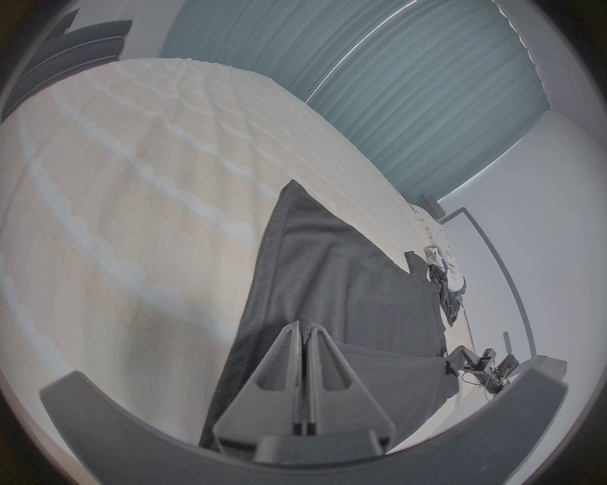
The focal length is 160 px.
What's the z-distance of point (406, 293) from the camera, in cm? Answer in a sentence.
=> From the viewpoint of this photo, point (406, 293) is 29.2 cm away.
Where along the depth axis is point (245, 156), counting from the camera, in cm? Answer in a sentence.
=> From where the picture was taken, point (245, 156) is about 19.8 cm away.
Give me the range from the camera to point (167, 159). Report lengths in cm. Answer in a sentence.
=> Point (167, 159) appears at a camera distance of 12.2 cm.
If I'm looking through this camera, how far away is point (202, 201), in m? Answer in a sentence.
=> Point (202, 201) sits 0.131 m from the camera.
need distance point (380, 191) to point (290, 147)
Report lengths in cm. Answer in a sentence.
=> Point (380, 191) and point (290, 147) are 51.2 cm apart.
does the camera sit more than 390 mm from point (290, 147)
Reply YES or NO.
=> NO
